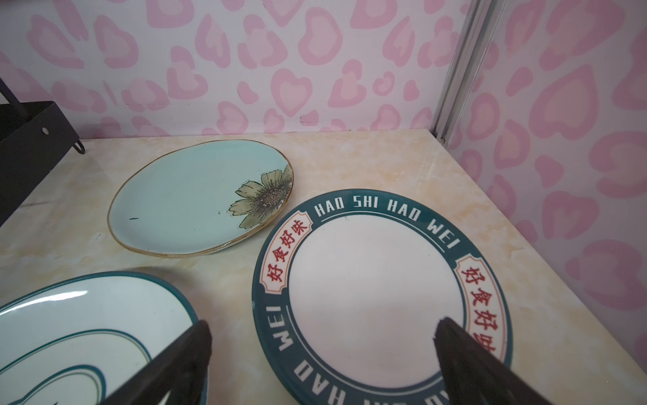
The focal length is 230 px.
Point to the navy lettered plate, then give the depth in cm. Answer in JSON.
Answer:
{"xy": [367, 281], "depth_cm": 21.5}

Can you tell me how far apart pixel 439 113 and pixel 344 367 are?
1.443 feet

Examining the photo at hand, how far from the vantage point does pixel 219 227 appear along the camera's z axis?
0.825 ft

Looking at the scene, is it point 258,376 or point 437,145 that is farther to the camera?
point 437,145

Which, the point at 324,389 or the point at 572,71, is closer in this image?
the point at 324,389

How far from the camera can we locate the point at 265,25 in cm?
34.4

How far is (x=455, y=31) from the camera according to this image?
368 millimetres

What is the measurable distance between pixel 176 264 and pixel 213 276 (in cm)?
4.2

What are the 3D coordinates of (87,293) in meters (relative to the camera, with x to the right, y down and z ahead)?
(-0.190, 0.068, 0.183)

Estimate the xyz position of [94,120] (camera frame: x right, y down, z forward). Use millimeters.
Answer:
(-409, -140, 407)

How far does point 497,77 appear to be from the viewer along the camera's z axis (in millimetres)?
344

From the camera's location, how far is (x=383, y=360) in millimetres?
170

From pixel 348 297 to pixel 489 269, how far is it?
12.5cm

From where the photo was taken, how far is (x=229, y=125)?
0.433 m

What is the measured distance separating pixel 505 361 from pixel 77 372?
0.967 feet

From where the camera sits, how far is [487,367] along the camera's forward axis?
0.067 meters

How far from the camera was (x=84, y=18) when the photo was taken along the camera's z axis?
0.323 meters

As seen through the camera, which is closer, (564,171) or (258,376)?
(258,376)
